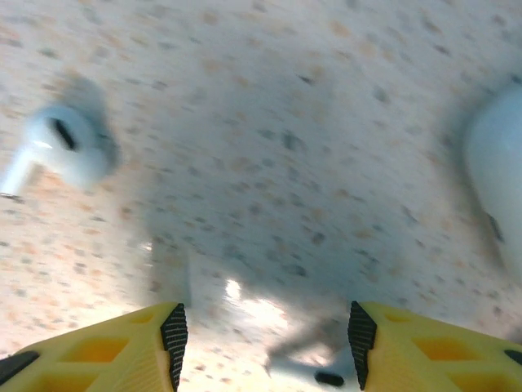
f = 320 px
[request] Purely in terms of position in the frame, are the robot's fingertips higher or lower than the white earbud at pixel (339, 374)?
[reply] higher
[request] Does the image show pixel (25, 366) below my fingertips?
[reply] yes
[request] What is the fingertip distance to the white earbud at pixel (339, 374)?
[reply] 35 millimetres
